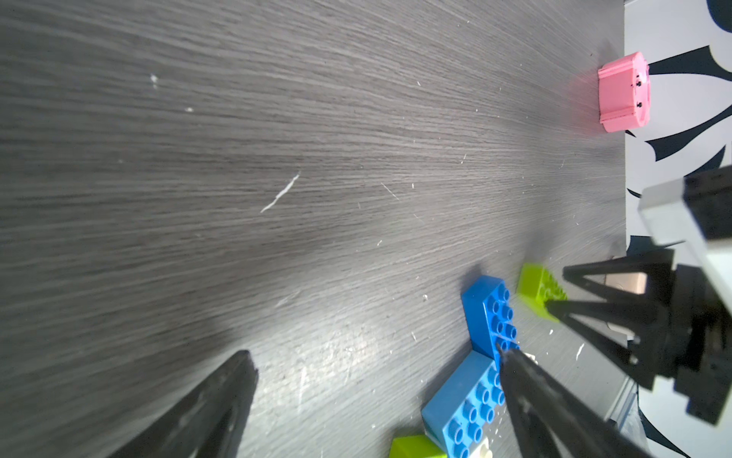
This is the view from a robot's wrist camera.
If the photo is trimmed a little at a time from the top, which of the green brick at 540,288 or the blue brick at 458,411 gets cut off first? Return JSON. Answer: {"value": "the green brick"}
Suppose the wrist-camera picture is spun 180 degrees. Of the blue brick at 458,411 or the green brick at 540,288, which ends up closer to the image's bottom? Return JSON. Answer: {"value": "the green brick"}
To move the green brick at 540,288 toward the middle of the image, do I slide it right or left? Return JSON. Answer: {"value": "left"}
